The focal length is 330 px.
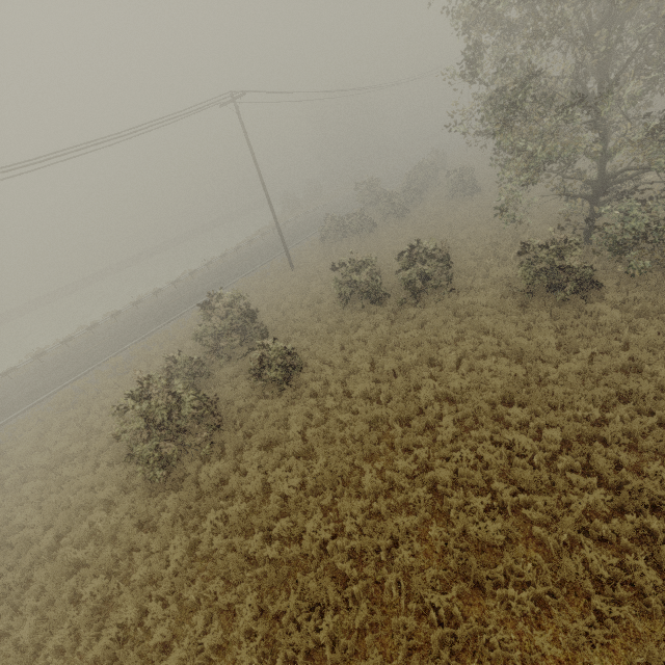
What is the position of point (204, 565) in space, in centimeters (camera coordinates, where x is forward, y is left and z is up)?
(877, 338, -615)

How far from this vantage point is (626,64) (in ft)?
37.9

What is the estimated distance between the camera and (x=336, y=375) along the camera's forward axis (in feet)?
43.6

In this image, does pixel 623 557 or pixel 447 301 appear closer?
pixel 623 557

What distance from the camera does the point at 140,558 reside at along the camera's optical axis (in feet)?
30.4

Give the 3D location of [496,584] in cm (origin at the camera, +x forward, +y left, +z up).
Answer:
(668, -329, -506)

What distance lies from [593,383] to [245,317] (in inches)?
539

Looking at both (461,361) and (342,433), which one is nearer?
(342,433)

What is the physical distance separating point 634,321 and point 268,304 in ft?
57.9

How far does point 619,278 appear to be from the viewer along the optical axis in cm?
1310

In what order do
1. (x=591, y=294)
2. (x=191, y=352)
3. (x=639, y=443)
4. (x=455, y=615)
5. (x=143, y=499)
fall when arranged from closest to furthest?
(x=455, y=615), (x=639, y=443), (x=143, y=499), (x=591, y=294), (x=191, y=352)

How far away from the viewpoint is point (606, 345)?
34.9 ft

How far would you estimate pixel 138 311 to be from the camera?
2964 centimetres

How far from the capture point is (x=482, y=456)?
9047mm

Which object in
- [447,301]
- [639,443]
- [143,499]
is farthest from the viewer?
[447,301]

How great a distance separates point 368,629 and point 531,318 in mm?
11447

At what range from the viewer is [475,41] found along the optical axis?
12.7 meters

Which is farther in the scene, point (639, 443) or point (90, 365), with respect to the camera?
point (90, 365)

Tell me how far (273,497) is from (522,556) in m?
6.28
